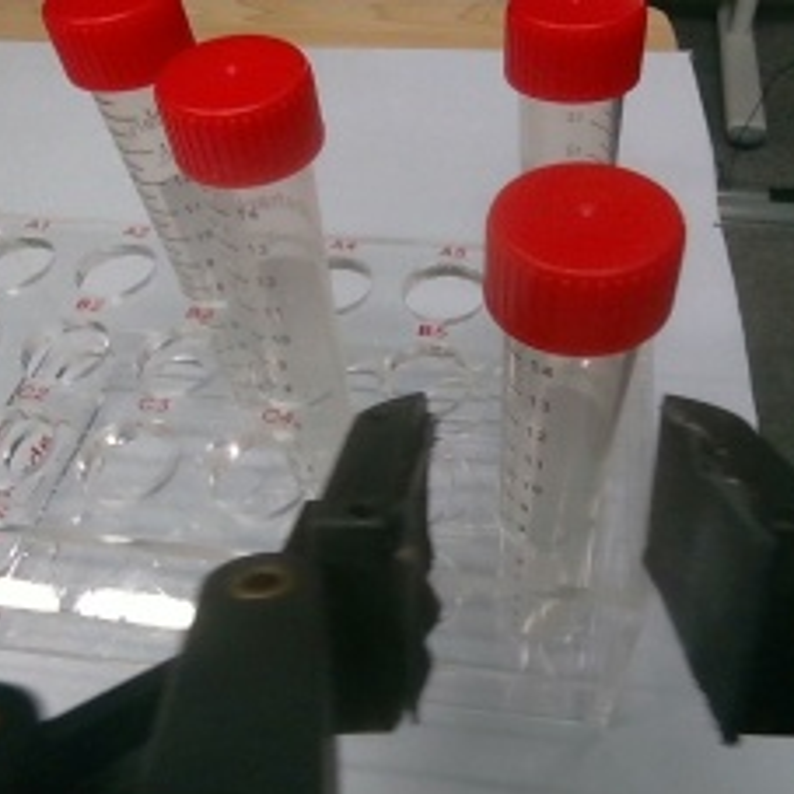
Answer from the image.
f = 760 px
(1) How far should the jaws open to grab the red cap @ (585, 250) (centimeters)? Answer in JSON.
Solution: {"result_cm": 2.0}
